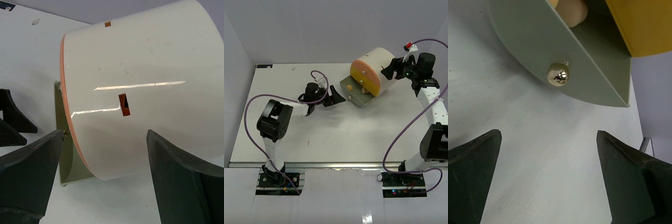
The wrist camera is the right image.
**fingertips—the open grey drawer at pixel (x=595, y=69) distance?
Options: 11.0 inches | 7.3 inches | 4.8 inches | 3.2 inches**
3.2 inches

